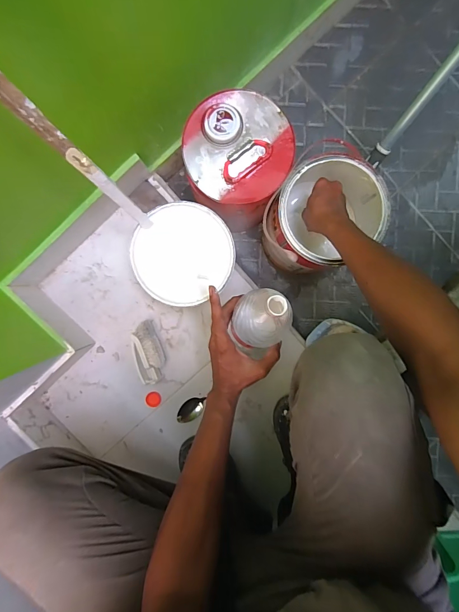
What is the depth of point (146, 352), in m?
0.63
